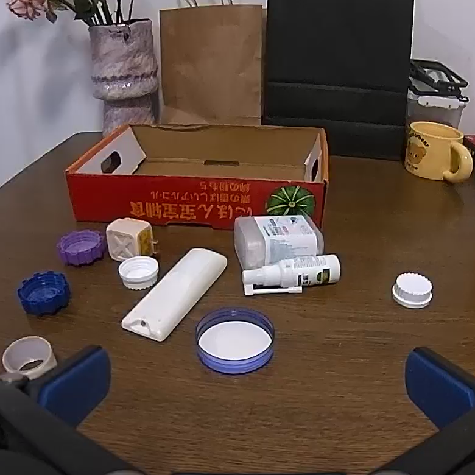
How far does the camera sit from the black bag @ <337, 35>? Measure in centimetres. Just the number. 70.8
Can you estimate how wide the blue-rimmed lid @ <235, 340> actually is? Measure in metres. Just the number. 0.067
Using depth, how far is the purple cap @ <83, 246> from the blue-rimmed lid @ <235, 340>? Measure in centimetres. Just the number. 22.6
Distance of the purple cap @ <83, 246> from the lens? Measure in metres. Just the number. 0.492
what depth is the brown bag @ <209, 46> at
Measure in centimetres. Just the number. 79.1
